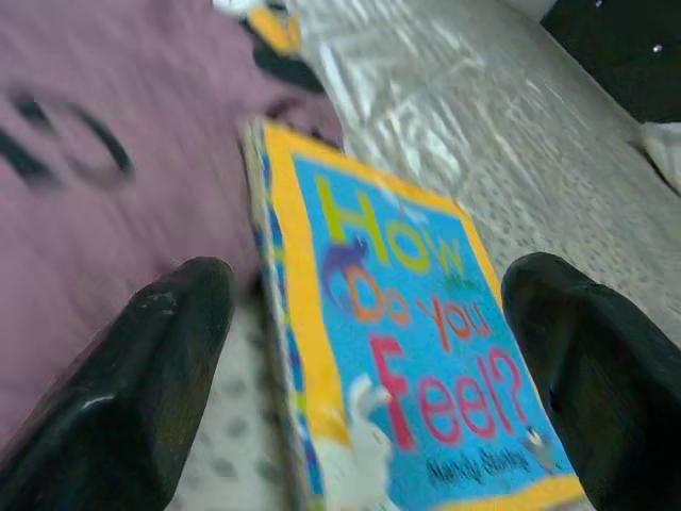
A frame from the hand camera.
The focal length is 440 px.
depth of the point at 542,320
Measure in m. Approx. 0.085m
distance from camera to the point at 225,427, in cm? Approx. 14.0cm
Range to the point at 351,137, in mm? Approx. 302mm
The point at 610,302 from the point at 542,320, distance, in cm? Approx. 1.5cm
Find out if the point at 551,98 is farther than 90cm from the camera No
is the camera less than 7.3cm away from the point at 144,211 No
